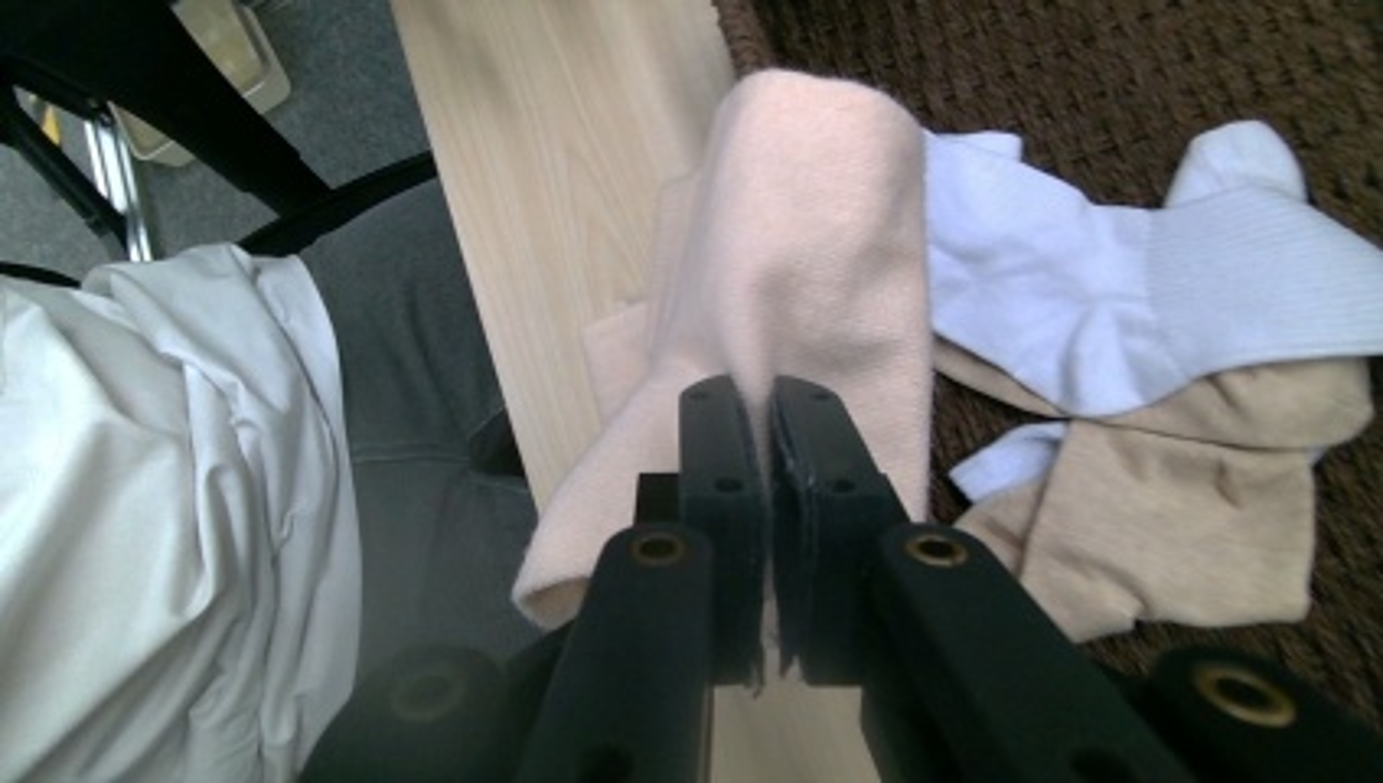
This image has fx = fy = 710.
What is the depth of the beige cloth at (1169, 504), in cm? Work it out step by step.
True size ≈ 7.5 cm
Edges: (1159, 402), (1181, 620)
Size in pixels = √((1181 - 1159)² + (620 - 402)²) = 219 px
Distance from the camera = focal length · true size / size in pixels = 710 · 7.5 / 219 = 24.3 cm
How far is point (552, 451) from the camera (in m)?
0.34
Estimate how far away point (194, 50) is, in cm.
48.1
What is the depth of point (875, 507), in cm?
7.8
